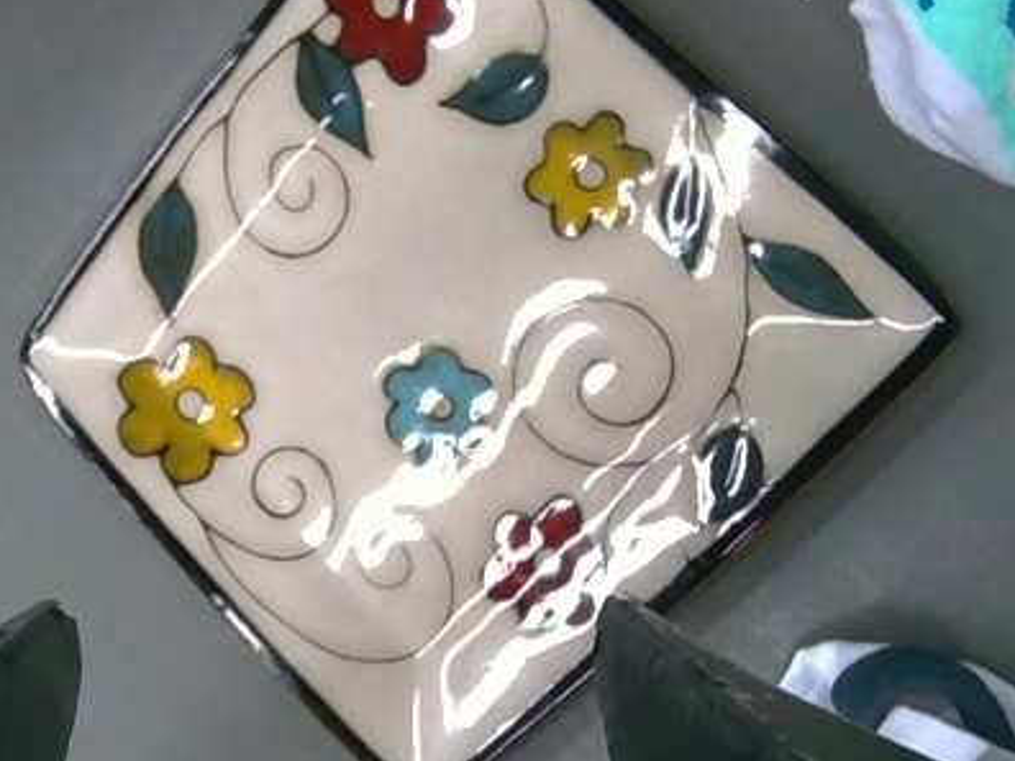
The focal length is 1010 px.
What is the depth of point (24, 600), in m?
0.379
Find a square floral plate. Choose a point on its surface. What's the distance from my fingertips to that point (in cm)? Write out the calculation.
Where the fingertips would meet: at (336, 624), depth ≈ 14.9 cm
Square floral plate: at (460, 326), depth ≈ 30.4 cm
Forward = object depth - fingertip depth = 30.4 - 14.9 = 15.5 cm
Right of the fingertips ≈ 3.4 cm
Down from the fingertips ≈ -6.9 cm
Straight-line distance = √(forward² + right² + down²) = √(15.5² + 3.4² + (-6.9)²) = 17.3 cm
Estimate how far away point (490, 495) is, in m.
0.304
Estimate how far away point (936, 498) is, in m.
0.270
